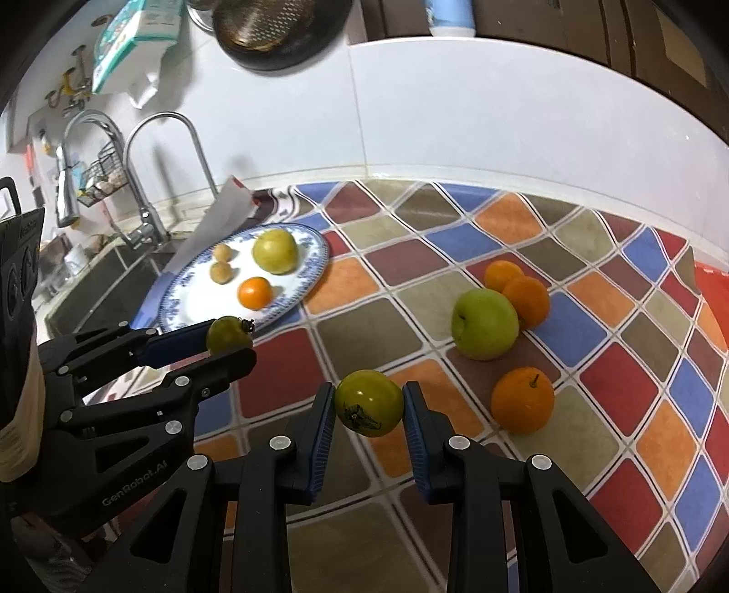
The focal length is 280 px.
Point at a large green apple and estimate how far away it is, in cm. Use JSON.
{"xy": [484, 322], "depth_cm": 16.7}
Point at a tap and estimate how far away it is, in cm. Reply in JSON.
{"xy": [150, 229], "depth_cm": 46.7}
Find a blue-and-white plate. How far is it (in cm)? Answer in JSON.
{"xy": [193, 299], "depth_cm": 28.9}
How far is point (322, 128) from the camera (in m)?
0.342
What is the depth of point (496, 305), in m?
0.169
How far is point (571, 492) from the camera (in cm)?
4.9
